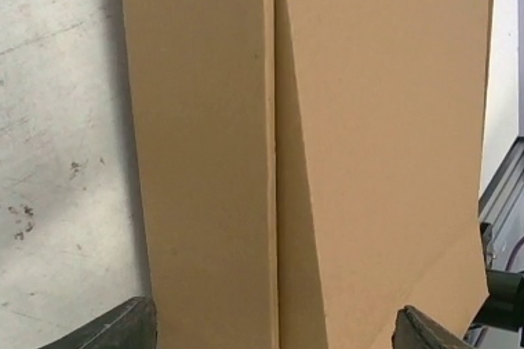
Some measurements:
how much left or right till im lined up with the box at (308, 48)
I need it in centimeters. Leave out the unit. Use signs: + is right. 0.9
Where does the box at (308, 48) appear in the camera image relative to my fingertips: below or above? above
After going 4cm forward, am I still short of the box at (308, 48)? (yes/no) yes
